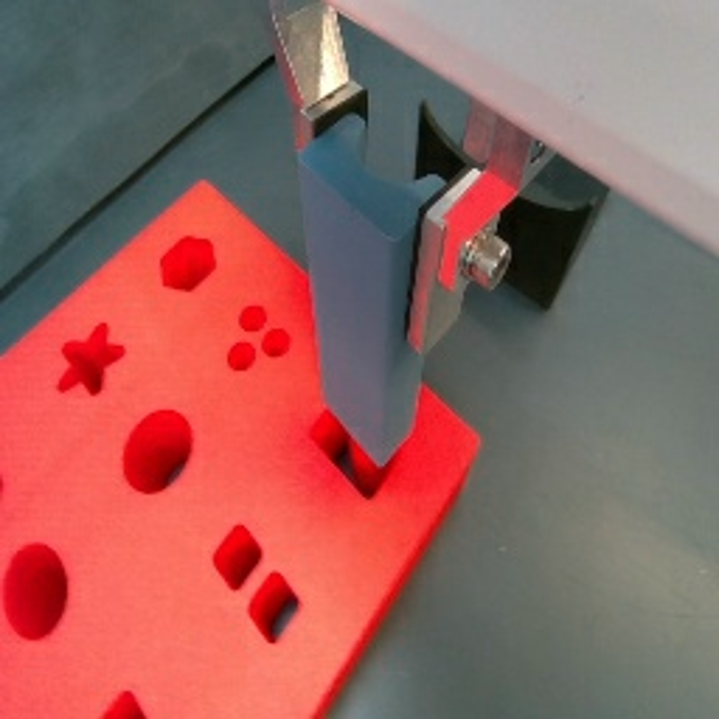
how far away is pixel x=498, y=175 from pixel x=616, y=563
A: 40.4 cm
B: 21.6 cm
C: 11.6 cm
B: 21.6 cm
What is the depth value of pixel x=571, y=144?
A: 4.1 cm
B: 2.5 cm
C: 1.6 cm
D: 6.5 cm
D: 6.5 cm
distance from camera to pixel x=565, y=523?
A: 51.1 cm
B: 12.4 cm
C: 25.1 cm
C: 25.1 cm
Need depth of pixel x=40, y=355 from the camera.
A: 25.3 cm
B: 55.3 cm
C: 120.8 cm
A: 25.3 cm
